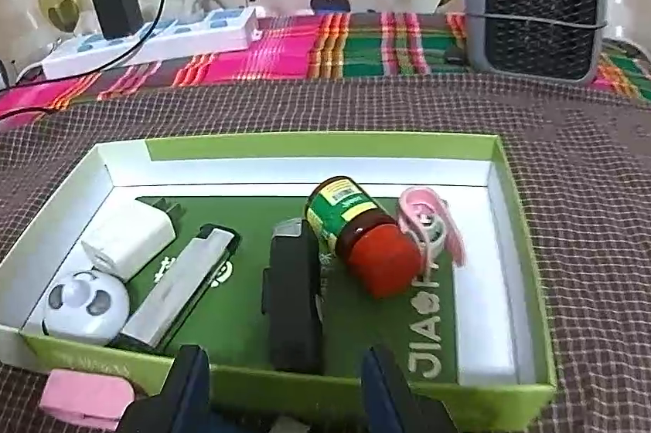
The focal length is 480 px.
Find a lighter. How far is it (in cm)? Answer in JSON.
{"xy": [180, 289], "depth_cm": 21.5}
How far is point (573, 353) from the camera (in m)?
0.17
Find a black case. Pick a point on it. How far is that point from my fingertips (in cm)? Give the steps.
Where the fingertips would meet: pixel (284, 369), depth ≈ 12.9 cm
Black case: pixel (294, 316), depth ≈ 17.4 cm
Ahead = object depth − fingertip depth = 17.4 − 12.9 = 4.5 cm
Right of the fingertips ≈ 0.4 cm
Down from the fingertips ≈ -0.8 cm
Distance = √(ahead² + right² + down²) = √(4.5² + 0.4² + (-0.8)²) = 4.6 cm
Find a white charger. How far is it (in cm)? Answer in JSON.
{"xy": [134, 235], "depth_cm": 23.2}
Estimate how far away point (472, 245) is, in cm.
22.1
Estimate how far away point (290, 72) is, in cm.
39.9
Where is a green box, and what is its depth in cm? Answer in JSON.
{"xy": [516, 216], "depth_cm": 19.0}
